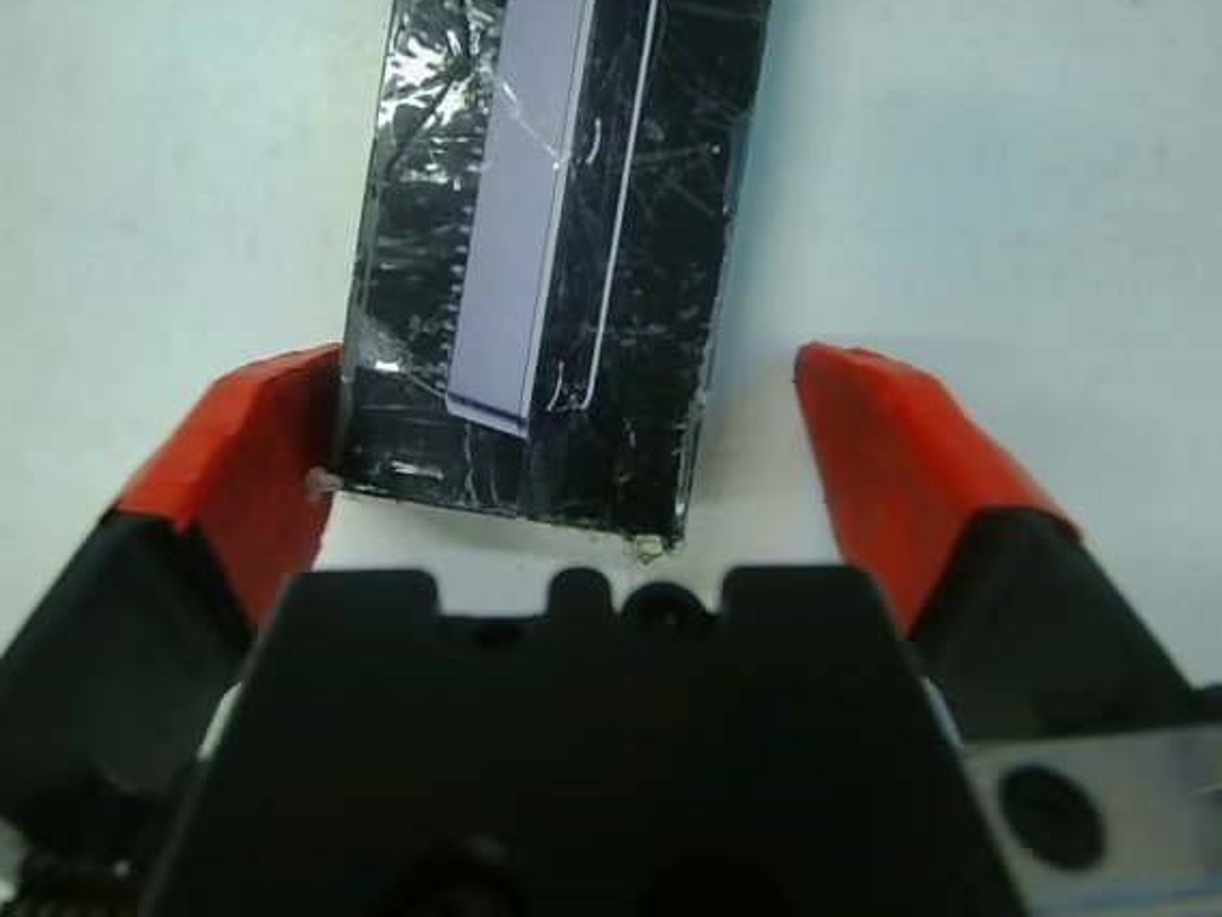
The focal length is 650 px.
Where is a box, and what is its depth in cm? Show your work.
Pixel: (579, 24)
Endpoints: (372, 157), (733, 214)
Apparent size = sqrt((733 - 372)^2 + (214 - 157)^2) = 365 px
Actual size: about 5.1 cm
Depth = focal length * actual size / apparent size = 650 * 5.1 / 365 = 9.1 cm
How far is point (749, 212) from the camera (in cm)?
11.9
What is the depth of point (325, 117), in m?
0.11
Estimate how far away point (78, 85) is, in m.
0.11
